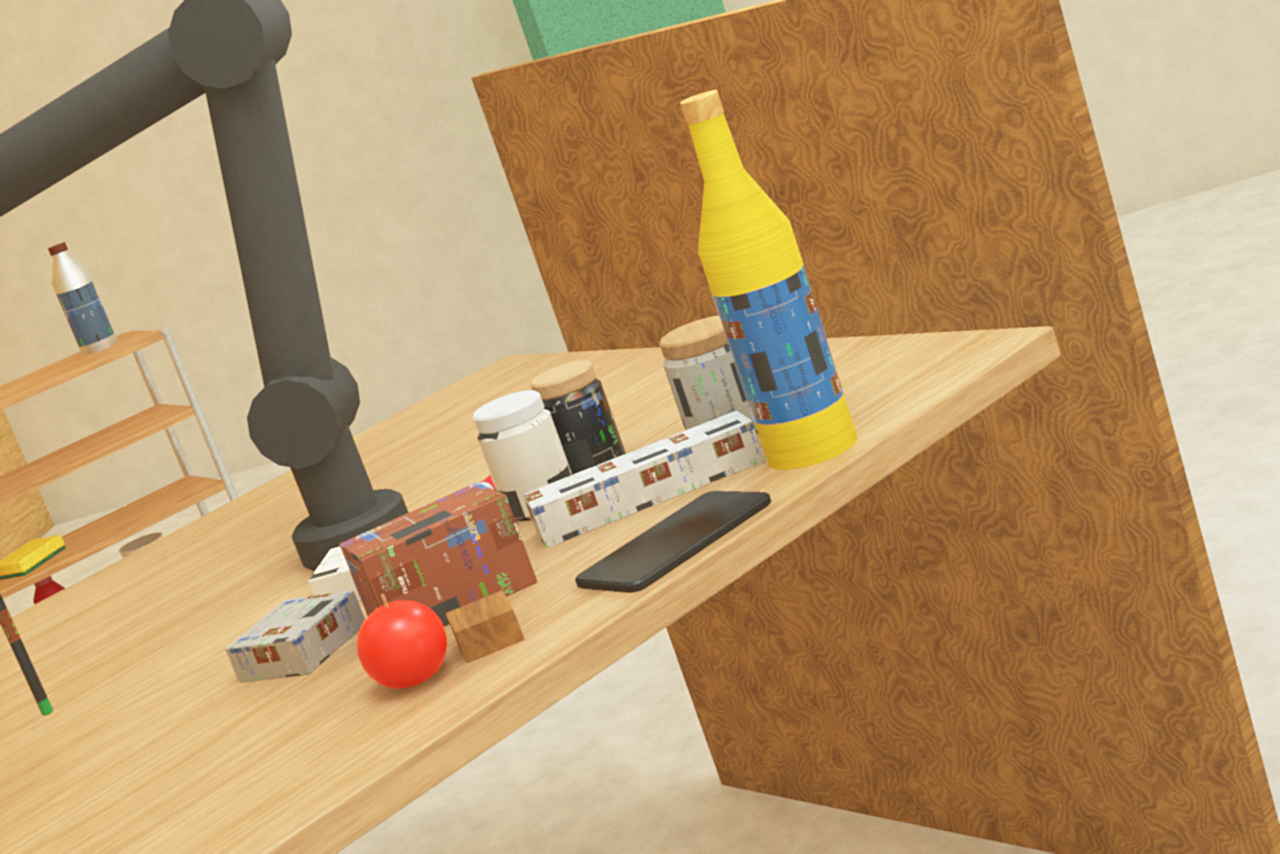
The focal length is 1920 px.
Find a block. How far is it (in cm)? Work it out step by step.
Position in the image: (485, 626)
Edges: (455, 638), (514, 614)
Size in pixels = √((514 - 455)² + (638 - 614)²) = 64 px
True size ≈ 4.5 cm
Distance from the camera = focal length × true size / size in pixels = 1920 × 4.5 / 64 = 135.0 cm
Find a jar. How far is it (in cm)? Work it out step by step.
Position in the image: (580, 414)
Edges: (554, 424), (608, 403)
Size in pixels = √((608 - 554)² + (424 - 403)²) = 58 px
True size ≈ 5.1 cm
Distance from the camera = focal length × true size / size in pixels = 1920 × 5.1 / 58 = 168.8 cm
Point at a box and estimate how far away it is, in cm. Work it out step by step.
Position in the image: (296, 637)
Edges: (241, 682), (353, 591)
Size in pixels = √((353 - 241)² + (682 - 591)²) = 144 px
True size ≈ 11.0 cm
Distance from the camera = focal length × true size / size in pixels = 1920 × 11.0 / 144 = 146.7 cm
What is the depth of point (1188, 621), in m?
1.831
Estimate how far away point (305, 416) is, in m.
1.650
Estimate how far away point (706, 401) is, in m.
1.636
